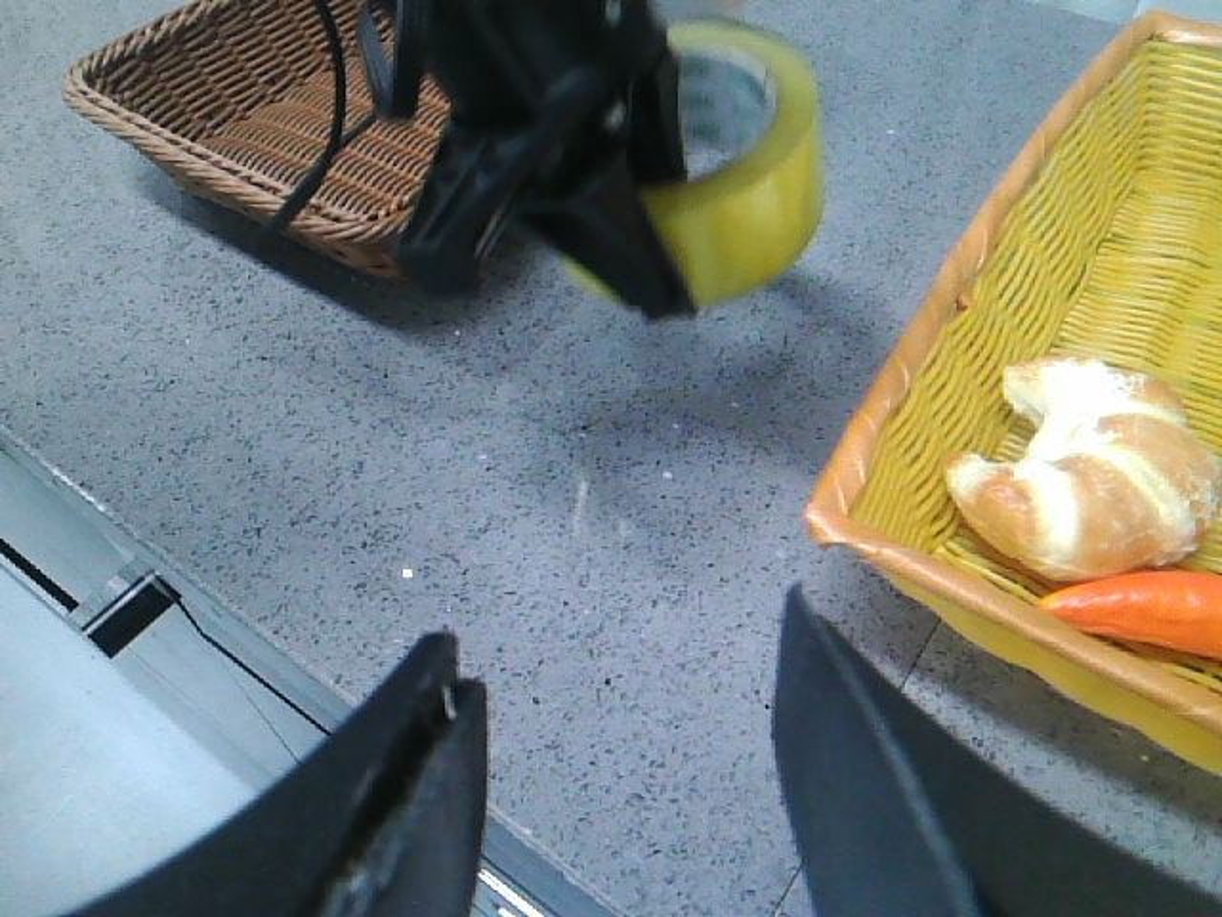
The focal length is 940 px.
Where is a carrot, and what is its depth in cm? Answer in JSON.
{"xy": [1146, 612], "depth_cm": 30.4}
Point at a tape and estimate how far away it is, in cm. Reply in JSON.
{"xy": [755, 161], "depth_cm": 31.9}
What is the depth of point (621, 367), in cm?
43.7
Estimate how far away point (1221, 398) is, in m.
0.41
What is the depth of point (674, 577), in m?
0.36
